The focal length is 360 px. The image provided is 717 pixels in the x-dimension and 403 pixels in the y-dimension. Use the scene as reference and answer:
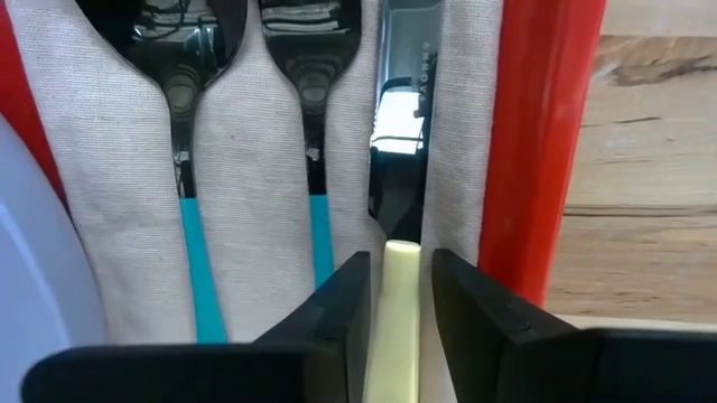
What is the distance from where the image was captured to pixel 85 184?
4.10 inches

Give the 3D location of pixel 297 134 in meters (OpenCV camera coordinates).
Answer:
(-0.019, -0.019, 0.101)

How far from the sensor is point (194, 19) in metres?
0.091

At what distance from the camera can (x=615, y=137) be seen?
106 millimetres

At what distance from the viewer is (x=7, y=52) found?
9.3 centimetres

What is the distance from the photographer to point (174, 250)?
0.369 ft

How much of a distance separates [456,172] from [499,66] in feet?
0.093

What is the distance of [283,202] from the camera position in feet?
0.352

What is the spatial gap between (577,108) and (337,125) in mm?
59

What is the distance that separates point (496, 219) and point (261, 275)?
0.074 meters

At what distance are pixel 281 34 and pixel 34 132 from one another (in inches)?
2.94

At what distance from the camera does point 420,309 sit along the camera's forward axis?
114mm

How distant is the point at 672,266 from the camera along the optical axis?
11.8 cm

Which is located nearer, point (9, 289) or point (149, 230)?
point (9, 289)

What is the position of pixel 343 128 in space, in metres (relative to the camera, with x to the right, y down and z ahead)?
(-0.006, -0.020, 0.099)
